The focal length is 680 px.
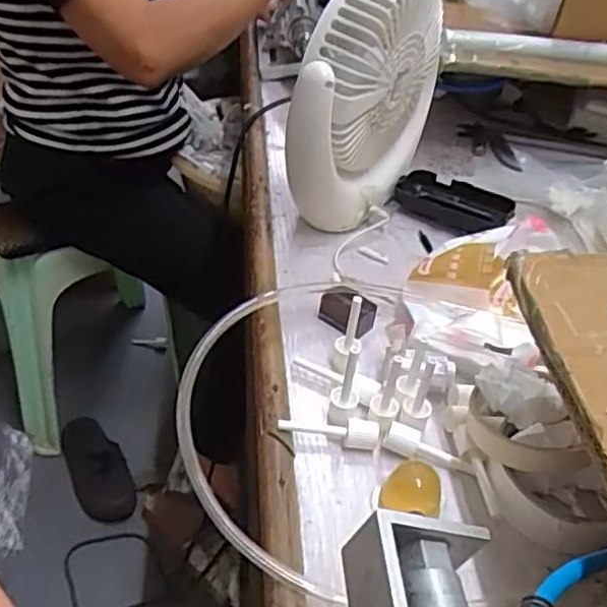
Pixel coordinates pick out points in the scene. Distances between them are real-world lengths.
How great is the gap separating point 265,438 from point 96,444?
86.9 cm

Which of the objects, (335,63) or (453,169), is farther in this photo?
(453,169)

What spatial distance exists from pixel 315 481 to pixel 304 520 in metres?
0.03

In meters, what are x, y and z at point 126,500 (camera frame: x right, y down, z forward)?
(-0.305, 0.340, 1.172)

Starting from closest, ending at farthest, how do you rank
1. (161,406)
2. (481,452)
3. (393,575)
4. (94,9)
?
(393,575), (481,452), (94,9), (161,406)

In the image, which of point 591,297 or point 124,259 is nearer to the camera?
point 591,297

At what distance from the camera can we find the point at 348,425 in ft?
1.45

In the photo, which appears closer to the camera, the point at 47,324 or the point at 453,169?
the point at 453,169

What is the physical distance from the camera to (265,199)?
648 mm

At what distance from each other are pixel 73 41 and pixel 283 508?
0.67 m

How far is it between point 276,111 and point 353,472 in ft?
1.56

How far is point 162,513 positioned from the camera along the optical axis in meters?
1.15

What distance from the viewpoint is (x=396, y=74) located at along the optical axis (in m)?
0.56

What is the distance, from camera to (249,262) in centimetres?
58.6

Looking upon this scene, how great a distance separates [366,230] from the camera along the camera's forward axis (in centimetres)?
62.8

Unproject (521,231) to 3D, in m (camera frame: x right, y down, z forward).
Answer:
(0.172, -0.057, 0.536)

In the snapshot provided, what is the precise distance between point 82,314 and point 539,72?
1.22 meters

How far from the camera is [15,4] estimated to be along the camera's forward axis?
2.631 ft

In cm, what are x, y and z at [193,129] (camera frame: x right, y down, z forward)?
(-16.8, -26.6, 103.7)

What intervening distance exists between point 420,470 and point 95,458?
3.055 feet

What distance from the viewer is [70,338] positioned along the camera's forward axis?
1.59 metres

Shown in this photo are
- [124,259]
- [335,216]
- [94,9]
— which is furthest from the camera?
[124,259]

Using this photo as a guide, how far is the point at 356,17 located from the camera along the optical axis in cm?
50.3
